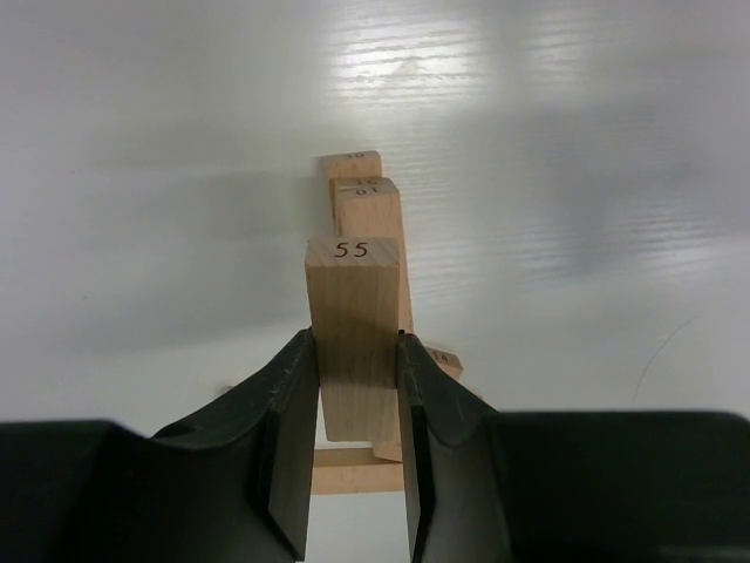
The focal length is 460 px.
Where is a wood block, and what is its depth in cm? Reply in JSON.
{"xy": [353, 272], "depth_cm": 12.4}
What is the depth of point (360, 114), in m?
0.204
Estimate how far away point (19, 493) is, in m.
0.031
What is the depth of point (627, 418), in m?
0.034
